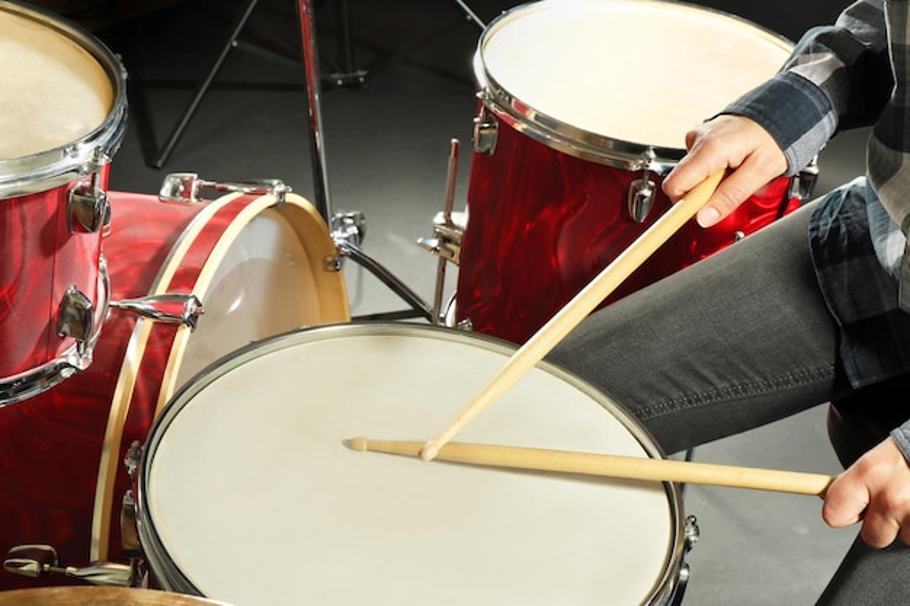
Can you estimate how far the spot at pixel <551, 295> is from the red drum shell at <569, 233>? [centimeters] Number only.
=> 7
Can you estimate how far the drumstick at <608, 464> is from the drum hoop at <380, 330>? [centimeters] Number only.
=> 23
Can you estimate how far the spot at pixel <651, 173> is from the spot at pixel <907, 468>? [centimeters] Number only.
=> 42
Which of the drum hoop at <380, 330> and the spot at pixel <551, 295> is at the greater distance from the camera?
=> spot at pixel <551, 295>
Checking: how far is the red drum shell at <569, 233> from my camera right now? [centimeters] Number only.
=> 162
If I'm looking through this camera, how far away is the drumstick at <608, 464>? [centimeters] Number only.
=> 121
What is the distance between the camera and the spot at pixel <538, 71>? [centimeters] Number only.
=> 171
I'd like to know which is nearer the camera: the spot at pixel <907, 468> or the spot at pixel <651, 173>.
=> spot at pixel <907, 468>
